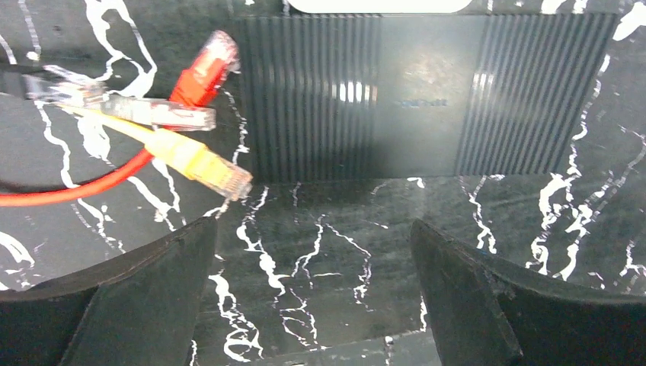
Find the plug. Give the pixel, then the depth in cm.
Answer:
[218,168], 12.1 cm

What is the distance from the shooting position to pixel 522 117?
163 mm

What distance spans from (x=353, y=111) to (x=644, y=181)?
7.03 inches

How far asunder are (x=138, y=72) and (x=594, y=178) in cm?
24.3

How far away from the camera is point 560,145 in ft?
0.57

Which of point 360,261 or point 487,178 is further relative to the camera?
point 360,261

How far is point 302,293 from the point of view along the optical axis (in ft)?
0.70

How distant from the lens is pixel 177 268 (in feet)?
0.35

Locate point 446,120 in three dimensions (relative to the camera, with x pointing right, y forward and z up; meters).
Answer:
(0.063, 0.161, 0.032)

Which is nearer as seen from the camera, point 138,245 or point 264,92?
point 264,92

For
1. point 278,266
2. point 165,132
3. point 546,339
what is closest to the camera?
point 546,339

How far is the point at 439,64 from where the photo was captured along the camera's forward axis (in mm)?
148

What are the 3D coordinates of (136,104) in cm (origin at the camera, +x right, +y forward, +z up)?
(-6.9, 12.4, 3.1)

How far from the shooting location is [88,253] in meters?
0.18

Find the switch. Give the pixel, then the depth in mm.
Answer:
(426,91), 153 mm

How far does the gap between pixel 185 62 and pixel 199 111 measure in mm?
25

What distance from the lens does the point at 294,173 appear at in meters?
0.17

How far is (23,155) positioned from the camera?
0.505ft

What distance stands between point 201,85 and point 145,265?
0.07 m
